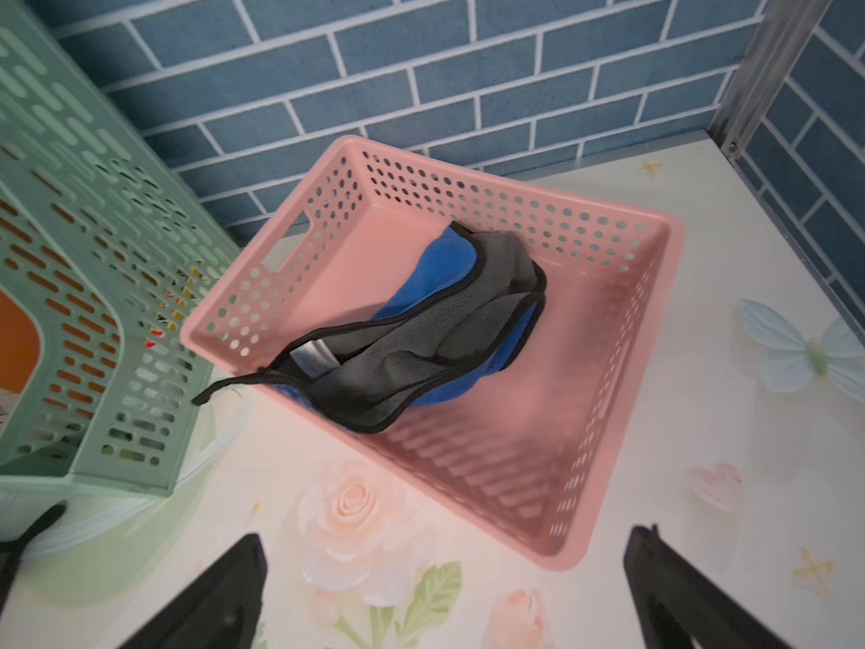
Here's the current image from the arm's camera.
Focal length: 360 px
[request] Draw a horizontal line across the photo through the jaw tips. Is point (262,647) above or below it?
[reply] In the photo, point (262,647) is below the jaw tips.
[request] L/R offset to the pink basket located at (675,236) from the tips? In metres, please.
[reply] About 0.182 m to the right.
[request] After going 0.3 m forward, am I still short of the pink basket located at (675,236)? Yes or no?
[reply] No.
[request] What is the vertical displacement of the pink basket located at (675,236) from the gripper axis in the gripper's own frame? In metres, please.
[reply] Looks like 0.027 m up.
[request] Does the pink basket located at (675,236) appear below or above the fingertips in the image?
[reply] In the image, the pink basket located at (675,236) is above the fingertips.
